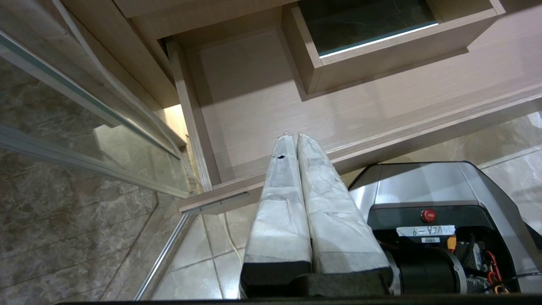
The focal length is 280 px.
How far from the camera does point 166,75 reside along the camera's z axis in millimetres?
550

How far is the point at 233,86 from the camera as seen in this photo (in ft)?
2.053

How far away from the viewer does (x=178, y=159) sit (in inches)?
31.02

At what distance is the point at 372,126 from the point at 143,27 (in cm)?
47.9

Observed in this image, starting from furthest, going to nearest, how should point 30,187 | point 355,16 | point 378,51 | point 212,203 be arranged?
point 30,187 > point 355,16 > point 378,51 > point 212,203

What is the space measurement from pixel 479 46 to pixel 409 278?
1.852ft

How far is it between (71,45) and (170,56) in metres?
0.178

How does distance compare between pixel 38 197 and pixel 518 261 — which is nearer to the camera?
pixel 518 261

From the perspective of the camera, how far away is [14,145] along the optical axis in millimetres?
247

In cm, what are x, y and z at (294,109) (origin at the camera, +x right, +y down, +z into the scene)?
(5.0, -10.7, 61.2)

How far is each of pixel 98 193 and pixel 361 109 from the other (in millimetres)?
760

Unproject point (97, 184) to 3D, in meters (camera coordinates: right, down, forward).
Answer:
(-0.510, 0.080, 0.797)

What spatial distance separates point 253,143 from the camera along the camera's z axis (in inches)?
23.30

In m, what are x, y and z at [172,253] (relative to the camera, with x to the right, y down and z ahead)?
(-0.274, 0.266, 0.757)

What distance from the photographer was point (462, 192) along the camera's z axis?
22.99 inches

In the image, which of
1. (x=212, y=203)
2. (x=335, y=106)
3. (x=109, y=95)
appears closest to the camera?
(x=212, y=203)

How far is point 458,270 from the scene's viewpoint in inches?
21.97

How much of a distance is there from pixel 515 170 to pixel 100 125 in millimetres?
1096

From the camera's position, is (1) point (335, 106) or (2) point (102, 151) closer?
(2) point (102, 151)

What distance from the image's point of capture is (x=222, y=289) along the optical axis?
74.6cm

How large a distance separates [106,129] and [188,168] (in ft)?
1.201

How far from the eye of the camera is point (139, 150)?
1.755 feet

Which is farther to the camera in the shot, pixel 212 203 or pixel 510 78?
pixel 510 78
